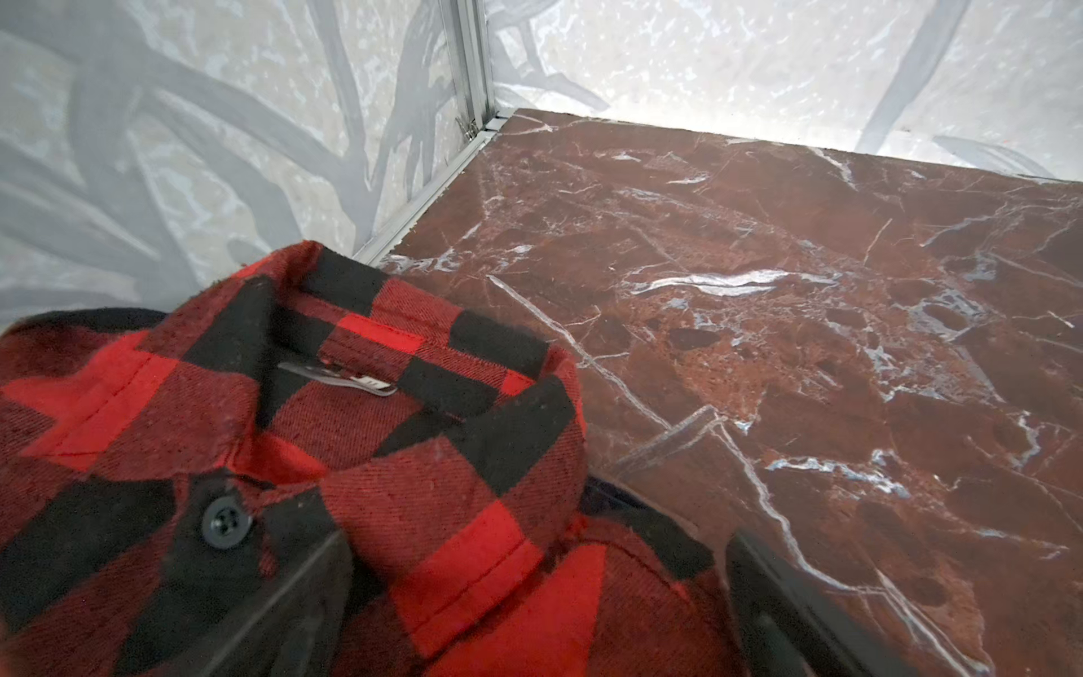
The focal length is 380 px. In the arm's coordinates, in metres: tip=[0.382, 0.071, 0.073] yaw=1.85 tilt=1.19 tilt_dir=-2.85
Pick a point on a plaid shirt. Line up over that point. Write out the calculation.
Plaid shirt: pixel (155, 417)
Where the gripper would land: (537, 561)
Gap right in the picture ≈ -0.120 m
Gap up in the picture ≈ 0.040 m
Picture right, in the arm's axes = (cos(yaw), sin(yaw)) = (cos(1.85), sin(1.85)) = (-0.276, 0.961)
Picture up, in the arm's axes = (-sin(yaw), cos(yaw)) = (-0.961, -0.276)
Move = gap right * picture right + gap up * picture up = -0.120 * (-0.276, 0.961) + 0.040 * (-0.961, -0.276) = (-0.005, -0.126) m
New position = tip + move = (0.382, 0.071) + (-0.005, -0.126) = (0.377, -0.055) m
Distance to move = sqrt((-0.005)^2 + (-0.126)^2) = 0.126 m
Lined up before the move (within 0.02 m)? 0.126 >= 0.02, so no
